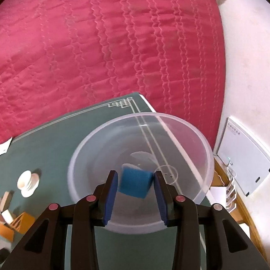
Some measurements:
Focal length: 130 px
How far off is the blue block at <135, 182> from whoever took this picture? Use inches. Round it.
4 in
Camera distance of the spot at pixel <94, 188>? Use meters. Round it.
0.18 m
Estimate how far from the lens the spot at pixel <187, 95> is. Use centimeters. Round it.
53 cm
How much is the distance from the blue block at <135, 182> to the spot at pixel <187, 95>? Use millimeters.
528 mm
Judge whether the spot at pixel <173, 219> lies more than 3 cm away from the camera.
yep
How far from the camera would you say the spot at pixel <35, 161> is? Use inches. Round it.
10 in
